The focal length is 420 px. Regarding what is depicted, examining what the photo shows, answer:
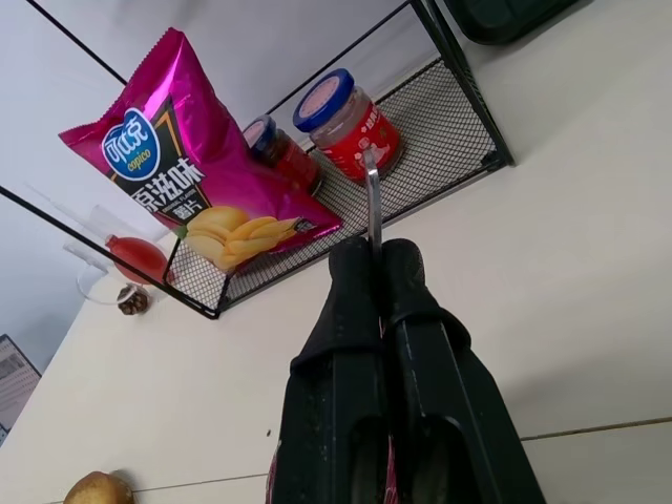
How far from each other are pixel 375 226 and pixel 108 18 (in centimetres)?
47.8

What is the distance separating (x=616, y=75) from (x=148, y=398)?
45.5cm

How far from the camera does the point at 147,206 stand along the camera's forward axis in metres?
0.32

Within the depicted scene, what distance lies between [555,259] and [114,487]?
35.1cm

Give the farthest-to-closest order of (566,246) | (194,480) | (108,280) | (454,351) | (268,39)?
(108,280) > (268,39) > (194,480) > (566,246) > (454,351)

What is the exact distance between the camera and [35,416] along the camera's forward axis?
59.0cm

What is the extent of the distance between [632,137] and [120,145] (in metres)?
0.32

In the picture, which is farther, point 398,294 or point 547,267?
point 547,267

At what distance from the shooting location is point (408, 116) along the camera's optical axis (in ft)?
1.25

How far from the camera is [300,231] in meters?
0.35

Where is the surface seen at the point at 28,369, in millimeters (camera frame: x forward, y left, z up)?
(883, 654, -255)

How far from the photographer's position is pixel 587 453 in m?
0.15

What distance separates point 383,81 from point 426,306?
1.360 feet

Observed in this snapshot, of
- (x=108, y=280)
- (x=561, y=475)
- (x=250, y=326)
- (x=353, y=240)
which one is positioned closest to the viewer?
(x=353, y=240)

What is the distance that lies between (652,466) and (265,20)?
0.45 m

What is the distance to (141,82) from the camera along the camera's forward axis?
281 mm

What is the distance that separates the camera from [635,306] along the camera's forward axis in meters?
0.17

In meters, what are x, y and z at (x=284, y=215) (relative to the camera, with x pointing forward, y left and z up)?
(0.327, 0.037, 0.028)

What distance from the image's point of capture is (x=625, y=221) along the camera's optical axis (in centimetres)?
19.2

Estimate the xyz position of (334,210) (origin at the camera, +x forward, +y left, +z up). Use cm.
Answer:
(37.4, -0.3, 3.7)

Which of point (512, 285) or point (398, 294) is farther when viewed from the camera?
point (512, 285)

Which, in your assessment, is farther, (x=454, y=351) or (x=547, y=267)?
(x=547, y=267)

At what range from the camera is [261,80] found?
0.46m
